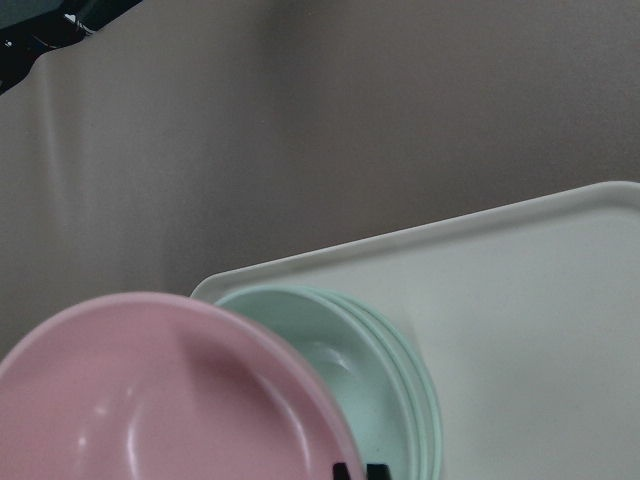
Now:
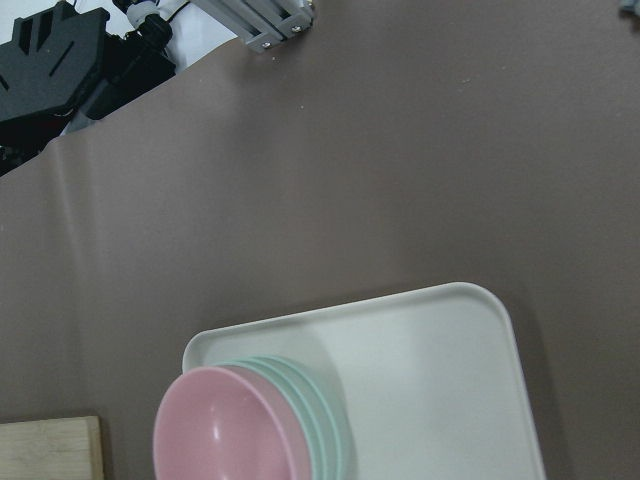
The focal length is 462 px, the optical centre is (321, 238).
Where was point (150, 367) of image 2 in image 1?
hidden
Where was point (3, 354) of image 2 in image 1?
out of view
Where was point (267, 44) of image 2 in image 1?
out of view
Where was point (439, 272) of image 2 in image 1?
[573, 174]
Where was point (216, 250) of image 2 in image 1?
[237, 172]
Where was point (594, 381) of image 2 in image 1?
out of view
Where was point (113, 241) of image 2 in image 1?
[104, 172]
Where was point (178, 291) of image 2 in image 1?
[184, 228]
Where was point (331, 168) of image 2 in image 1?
[404, 49]
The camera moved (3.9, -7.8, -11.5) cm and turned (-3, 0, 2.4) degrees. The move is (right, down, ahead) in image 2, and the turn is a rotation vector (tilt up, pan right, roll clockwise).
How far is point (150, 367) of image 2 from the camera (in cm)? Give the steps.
In image 1: hidden, so can't triangulate
Depth ≈ 49.2 cm
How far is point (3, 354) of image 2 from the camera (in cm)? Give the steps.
In image 1: out of view, so can't triangulate
Depth ≈ 62.5 cm
